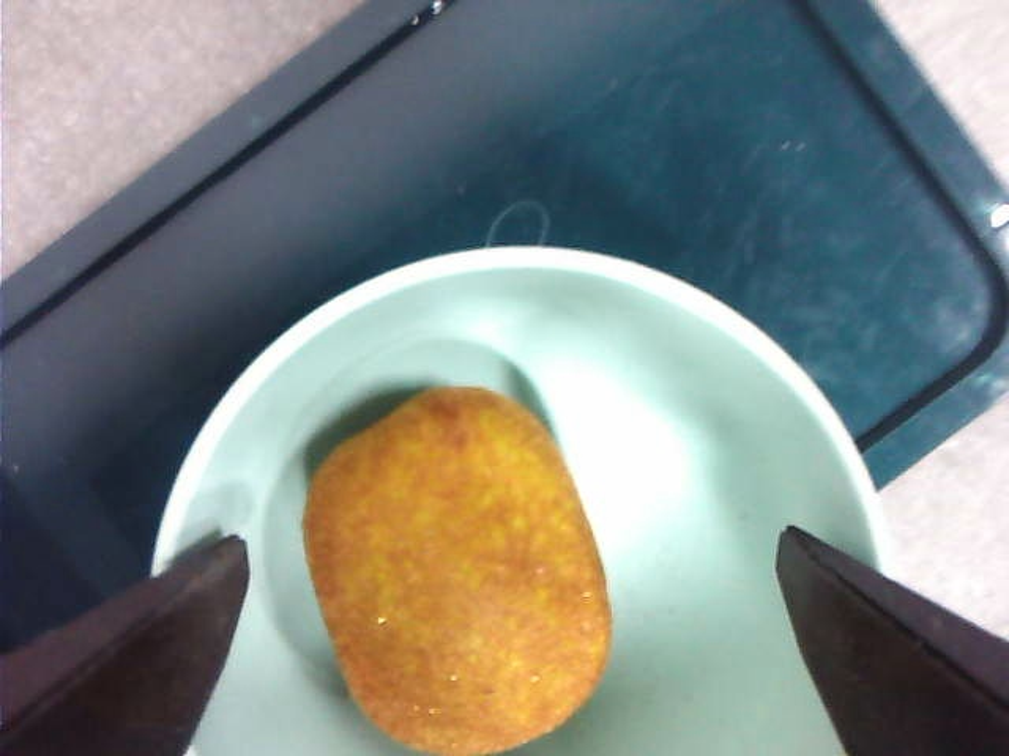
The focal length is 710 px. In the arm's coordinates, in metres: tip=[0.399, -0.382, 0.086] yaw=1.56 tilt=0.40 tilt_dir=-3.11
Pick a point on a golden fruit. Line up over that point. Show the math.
Golden fruit: at (459, 572)
Going straight down, the gripper lands at: (522, 541)
Offset right in the picture ≈ -0.012 m
Offset up in the picture ≈ -0.005 m
Picture right, in the arm's axes = (cos(yaw), sin(yaw)) = (cos(1.56), sin(1.56)) = (0.011, 1.000)
Picture up, in the arm's axes = (-sin(yaw), cos(yaw)) = (-1.000, 0.011)
Move = offset right × picture right + offset up × picture up = -0.012 × (0.011, 1.000) + (-0.005) × (-1.000, 0.011) = (0.005, -0.012) m
New position = tip + move = (0.399, -0.382) + (0.005, -0.012) = (0.404, -0.394) m
Length of the move = √(0.005² + (-0.012)²) = 0.013 m
Lined up already (within 0.02 m)? 0.013 < 0.02, so yes
